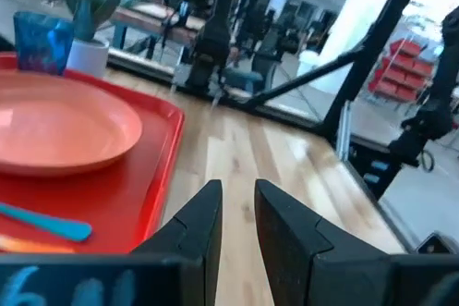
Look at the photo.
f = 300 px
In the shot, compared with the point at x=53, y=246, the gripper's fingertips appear higher.
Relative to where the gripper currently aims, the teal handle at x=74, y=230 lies 14 cm left and 12 cm down.
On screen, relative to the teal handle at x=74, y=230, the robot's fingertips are higher.
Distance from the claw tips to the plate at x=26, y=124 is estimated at 40 cm.
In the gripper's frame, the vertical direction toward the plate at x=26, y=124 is down.
